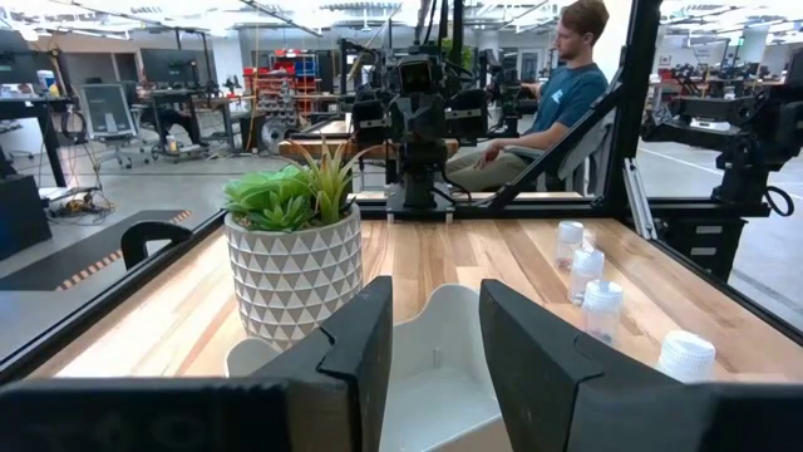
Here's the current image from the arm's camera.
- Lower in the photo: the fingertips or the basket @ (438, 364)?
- The basket @ (438, 364).
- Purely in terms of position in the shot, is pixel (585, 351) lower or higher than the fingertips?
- Lower.
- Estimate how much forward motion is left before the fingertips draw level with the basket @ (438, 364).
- 0.198 m forward.
